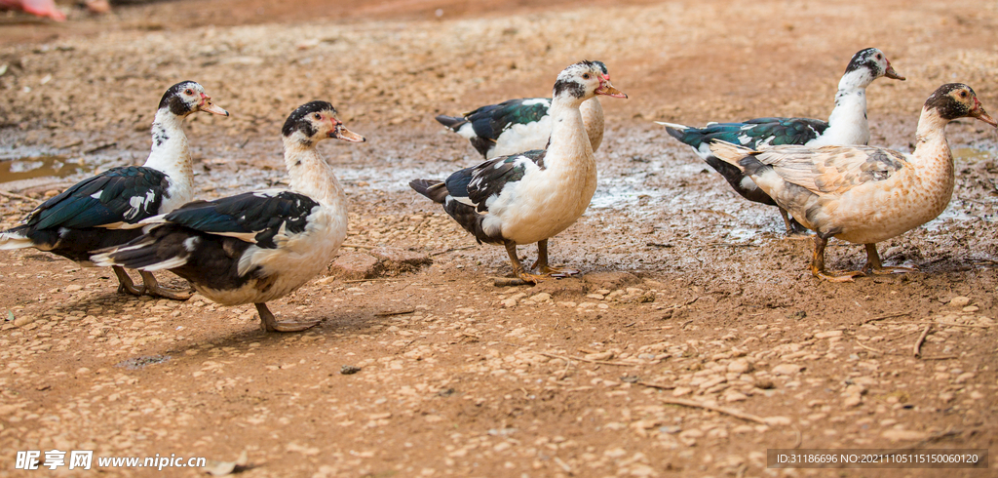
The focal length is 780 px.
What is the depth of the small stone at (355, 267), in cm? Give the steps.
Endpoints: (329, 268), (381, 268)
Physical size ≈ 36.3 cm
Size in the image = 381 - 329 = 52 px
Depth = focal length · physical size / size in the image = 780 · 36.3 / 52 = 544.5 cm
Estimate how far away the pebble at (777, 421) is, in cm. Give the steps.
Endpoints: (764, 421), (791, 420)
Physical size ≈ 11.3 cm
Size in the image = √((791 - 764)² + (421 - 420)²) = 27 px
Depth = focal length · physical size / size in the image = 780 · 11.3 / 27 = 326.4 cm
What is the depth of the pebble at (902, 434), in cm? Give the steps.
Endpoints: (881, 435), (928, 435)
Physical size ≈ 18.3 cm
Size in the image = 928 - 881 = 47 px
Depth = focal length · physical size / size in the image = 780 · 18.3 / 47 = 303.7 cm
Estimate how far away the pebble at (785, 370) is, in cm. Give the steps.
Endpoints: (771, 369), (804, 368)
Physical size ≈ 15.2 cm
Size in the image = √((804 - 771)² + (369 - 368)²) = 33 px
Depth = focal length · physical size / size in the image = 780 · 15.2 / 33 = 359.3 cm
